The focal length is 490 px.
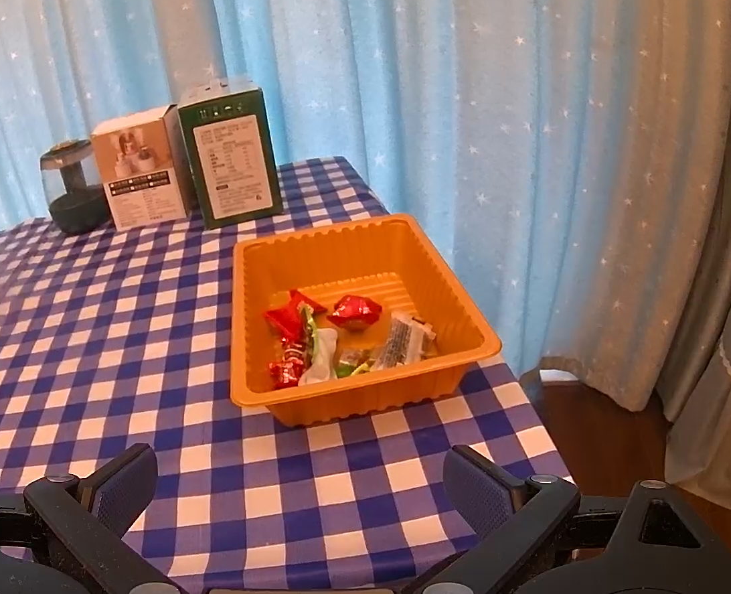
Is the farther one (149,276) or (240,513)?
(149,276)

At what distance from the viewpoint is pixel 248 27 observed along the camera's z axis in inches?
36.54

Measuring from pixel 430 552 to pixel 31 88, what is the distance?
1.25 metres

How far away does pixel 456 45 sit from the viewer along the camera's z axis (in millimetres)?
904

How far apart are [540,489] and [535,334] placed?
1317 mm

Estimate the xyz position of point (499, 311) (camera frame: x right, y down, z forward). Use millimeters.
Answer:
(336, 34, 1230)

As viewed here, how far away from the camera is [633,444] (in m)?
1.26

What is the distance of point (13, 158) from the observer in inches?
41.03

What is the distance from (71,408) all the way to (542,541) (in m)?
0.51

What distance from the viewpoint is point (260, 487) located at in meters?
0.37

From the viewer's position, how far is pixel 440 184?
109.1cm

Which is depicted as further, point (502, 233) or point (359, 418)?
point (502, 233)

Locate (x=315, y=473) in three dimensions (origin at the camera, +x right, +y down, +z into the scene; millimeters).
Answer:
(-38, 139, 378)

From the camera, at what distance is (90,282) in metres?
0.66

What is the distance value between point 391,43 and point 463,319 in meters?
0.74

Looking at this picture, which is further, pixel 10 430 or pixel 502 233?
pixel 502 233

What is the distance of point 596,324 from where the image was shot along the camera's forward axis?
4.359 ft

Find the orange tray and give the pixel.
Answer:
[456, 276]
